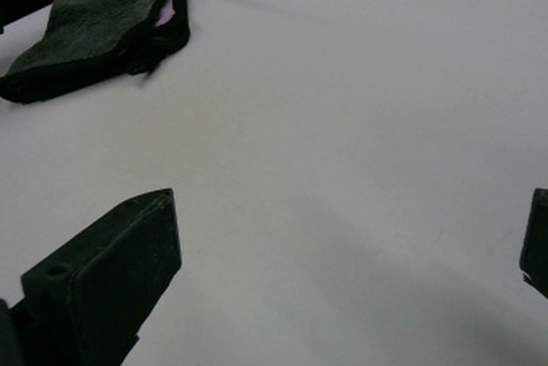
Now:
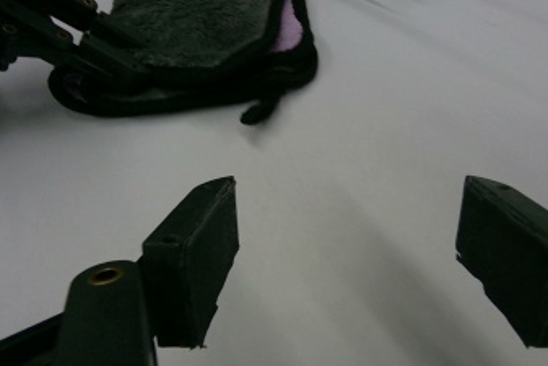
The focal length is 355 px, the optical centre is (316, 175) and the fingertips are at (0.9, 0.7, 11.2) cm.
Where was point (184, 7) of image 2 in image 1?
[96, 18]
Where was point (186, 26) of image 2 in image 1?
[96, 29]
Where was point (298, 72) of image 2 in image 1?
[172, 40]
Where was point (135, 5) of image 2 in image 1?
[62, 24]
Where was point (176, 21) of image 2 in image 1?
[90, 27]
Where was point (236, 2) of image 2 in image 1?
[132, 8]
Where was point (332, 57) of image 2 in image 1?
[202, 29]
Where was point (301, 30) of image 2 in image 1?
[174, 13]
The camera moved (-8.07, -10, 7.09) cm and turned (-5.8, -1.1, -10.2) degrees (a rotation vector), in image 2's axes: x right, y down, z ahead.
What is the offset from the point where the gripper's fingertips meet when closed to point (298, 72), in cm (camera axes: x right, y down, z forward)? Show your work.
Same point in image 1: (172, 40)
Lens distortion: small
Without the rotation = (172, 40) rotated by (5.8, 1.1, 10.2) degrees = (203, -26)
Disparity in y = -26 - 72 = -98 px
Pixels from centre = -26 - 175 = -201 px
Depth = (focal length · move down - pixels from centre · move ahead) / disparity = (355 · (-10) - (-201) · 7.09) / (-98) = (-3550 - (-1425.09)) / (-98) = -2124.91 / (-98) = 21.7 cm
Right of the camera = (x - centre x) · depth / focal length = (298 - 316) · 21.7 / 355 = -1.1 cm
Down from the camera = (y - centre y) · depth / focal length = (72 - 175) · 21.7 / 355 = -6.3 cm
From the fingertips = (right, down, depth) - fingertips = (-1.1, -6.3, 21.7) - (0.9, 0.7, 11.2) = (-2.0, -7.0, 10.5) cm
Is that point where the fingertips would close? no
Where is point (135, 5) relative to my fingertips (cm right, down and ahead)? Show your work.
Same point in image 1: (62, 24)
Lens distortion: small
Without the rotation = (62, 24) rotated by (5.8, 1.1, 10.2) degrees = (93, -63)
Disparity in y = -63 - 5 = -68 px
Pixels from centre = -63 - 175 = -238 px
Depth = (focal length · move down - pixels from centre · move ahead) / disparity = (355 · (-10) - (-238) · 7.09) / (-68) = (-3550 - (-1687.42)) / (-68) = -1862.58 / (-68) = 27.4 cm
Right of the camera ≈ -14.1 cm
Down from the camera ≈ -13.3 cm
From the fingertips = (right, down, depth) - fingertips = (-14.1, -13.3, 27.4) - (0.9, 0.7, 11.2) = (-15.0, -14.0, 16.2) cm
Is that point where the fingertips would close? no
